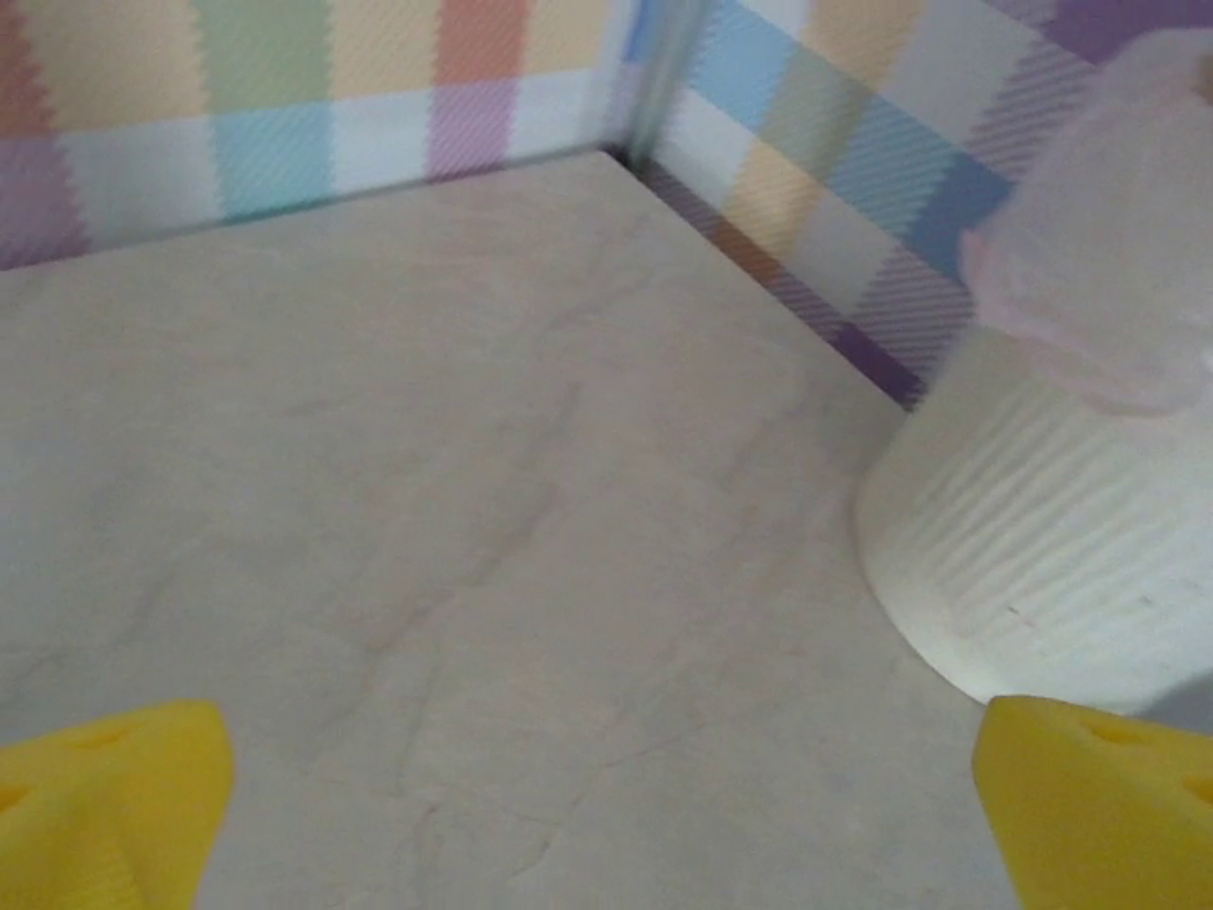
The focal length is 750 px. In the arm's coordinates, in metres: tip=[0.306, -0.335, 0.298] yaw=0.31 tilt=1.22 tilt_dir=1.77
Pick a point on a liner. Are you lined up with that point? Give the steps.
Liner: at (1119, 230)
Where the gripper would land, going straight down: below the image
Gap right in the image ≈ 0.213 m
Gap up in the image ≈ 0.223 m
Image right, in the arm's axes = (cos(yaw), sin(yaw)) = (cos(0.31), sin(0.31)) = (0.952, 0.305)
Image up, in the arm's axes = (-sin(yaw), cos(yaw)) = (-0.305, 0.952)
Move = gap right · image right + gap up · image up = 0.213 · (0.952, 0.305) + 0.223 · (-0.305, 0.952) = (0.135, 0.277) m
New position = tip + move = (0.306, -0.335) + (0.135, 0.277) = (0.441, -0.058) m
Distance to move = √(0.135² + 0.277²) = 0.308 m
Lined up (within 0.02 m)? 0.308 ≥ 0.02, so no
